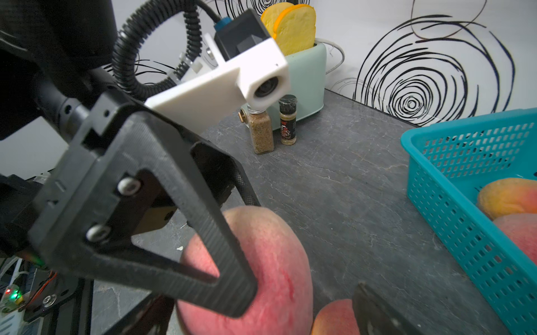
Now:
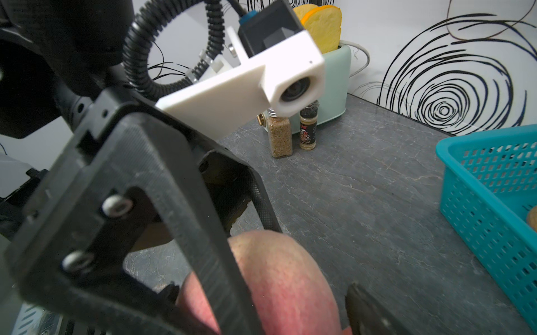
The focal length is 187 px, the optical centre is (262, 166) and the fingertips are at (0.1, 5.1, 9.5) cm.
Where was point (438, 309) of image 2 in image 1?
[404, 283]
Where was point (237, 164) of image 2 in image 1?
[221, 154]
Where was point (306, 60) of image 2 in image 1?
[273, 63]
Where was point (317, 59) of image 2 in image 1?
[281, 62]
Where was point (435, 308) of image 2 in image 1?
[402, 282]
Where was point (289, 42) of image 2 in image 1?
[258, 47]
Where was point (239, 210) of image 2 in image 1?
[224, 196]
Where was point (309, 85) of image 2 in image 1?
[277, 83]
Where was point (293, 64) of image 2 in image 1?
[262, 66]
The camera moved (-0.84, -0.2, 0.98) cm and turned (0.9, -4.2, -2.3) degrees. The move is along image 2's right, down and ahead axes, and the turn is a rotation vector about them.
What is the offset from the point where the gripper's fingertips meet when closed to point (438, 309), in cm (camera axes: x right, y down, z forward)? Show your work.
Same point in image 1: (404, 283)
Lens distortion: small
Corrected for the turn = (404, 283) rotated by (-0.9, 4.2, 2.3) degrees = (423, 301)
Shift in x = 423 - 438 = -15 px
Pixels from centre = 423 - 262 = 161 px
Depth = (focal length × move right - pixels from centre × move ahead) / shift = (187 × (-0.84) - 161 × 0.98) / (-15) = (-157.08 - 157.78) / (-15) = -314.86 / (-15) = 21.0 cm
Right of the camera ≈ 19.8 cm
Down from the camera ≈ 15.0 cm
Offset = (right, down, depth) - fingertips = (19.8, 15.0, 21.0) - (0.1, 5.1, 9.5) = (19.7, 9.9, 11.5) cm
Between the fingers? no
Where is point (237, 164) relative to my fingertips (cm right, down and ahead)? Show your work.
Same point in image 1: (221, 154)
Lens distortion: small
Corrected for the turn = (221, 154) rotated by (-0.9, 4.2, 2.3) degrees = (236, 156)
Shift in y = 156 - 164 = -8 px, too small to triangulate
Depth by eye ≈ 13.1 cm
Right of the camera = (x - centre x) × depth / focal length = (237 - 262) × 13.1 / 187 = -1.8 cm
Down from the camera = (y - centre y) × depth / focal length = (164 - 166) × 13.1 / 187 = -0.1 cm
Offset = (right, down, depth) - fingertips = (-1.8, -0.1, 13.1) - (0.1, 5.1, 9.5) = (-1.9, -5.2, 3.6) cm
Between the fingers? no
